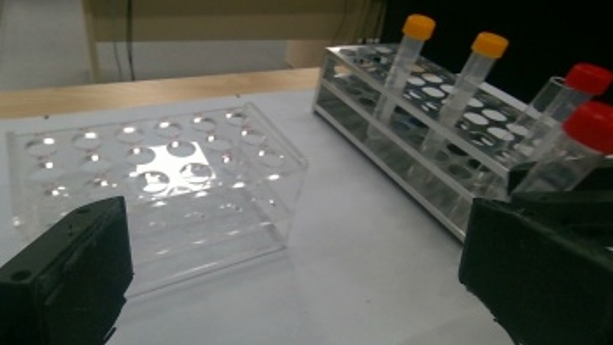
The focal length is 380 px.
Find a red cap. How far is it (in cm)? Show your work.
Pixel: (589, 77)
Opposite edges: (585, 92), (594, 65)
Apparent size = sqrt((594 - 585)^2 + (92 - 65)^2) = 28 px
True size ≈ 1.7 cm
Depth = focal length * true size / apparent size = 380 * 1.7 / 28 = 23.1 cm
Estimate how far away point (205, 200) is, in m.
0.213
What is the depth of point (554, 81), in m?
0.266
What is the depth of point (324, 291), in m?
0.248
